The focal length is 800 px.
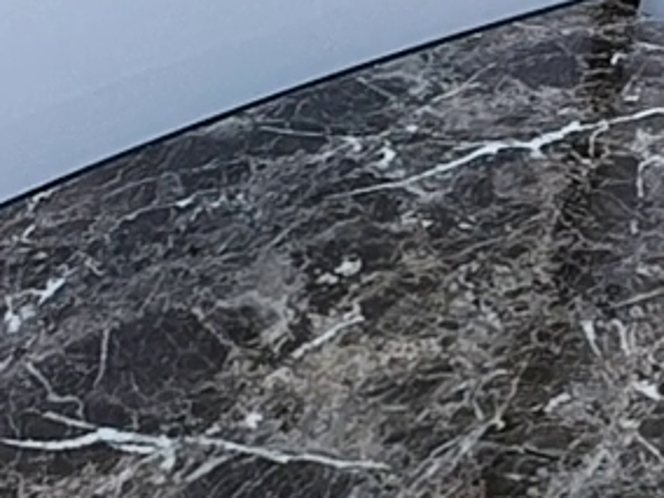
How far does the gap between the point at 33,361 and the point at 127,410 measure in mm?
60

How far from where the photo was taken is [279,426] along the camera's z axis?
0.341 meters

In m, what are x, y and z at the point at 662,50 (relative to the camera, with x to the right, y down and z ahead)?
(0.282, -0.175, 0.639)

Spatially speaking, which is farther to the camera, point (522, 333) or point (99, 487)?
point (522, 333)

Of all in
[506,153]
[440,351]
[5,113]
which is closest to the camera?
[440,351]

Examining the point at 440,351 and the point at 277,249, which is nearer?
the point at 440,351

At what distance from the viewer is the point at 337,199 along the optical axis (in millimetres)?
465

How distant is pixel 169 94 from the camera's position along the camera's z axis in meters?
0.539

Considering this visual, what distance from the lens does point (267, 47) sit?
0.571m

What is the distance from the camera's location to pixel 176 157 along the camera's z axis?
50.1 centimetres

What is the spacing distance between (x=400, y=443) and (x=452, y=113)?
10.89 inches

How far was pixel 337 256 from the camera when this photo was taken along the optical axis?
42.8 cm

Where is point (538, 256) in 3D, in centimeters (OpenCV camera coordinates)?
(11.3, 0.3, 42.8)

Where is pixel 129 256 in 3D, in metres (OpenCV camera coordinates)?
(-0.110, 0.003, 0.428)

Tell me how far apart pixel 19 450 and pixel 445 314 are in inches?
8.39

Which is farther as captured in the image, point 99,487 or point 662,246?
point 662,246

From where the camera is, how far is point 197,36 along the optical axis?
0.529 m

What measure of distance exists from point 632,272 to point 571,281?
0.125 ft

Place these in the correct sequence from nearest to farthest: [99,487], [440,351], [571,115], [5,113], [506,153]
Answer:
[99,487]
[440,351]
[5,113]
[506,153]
[571,115]

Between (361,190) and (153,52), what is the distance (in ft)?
0.564

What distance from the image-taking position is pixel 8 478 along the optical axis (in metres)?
0.319

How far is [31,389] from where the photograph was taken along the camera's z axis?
0.358 meters

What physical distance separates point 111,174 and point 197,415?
0.665 ft
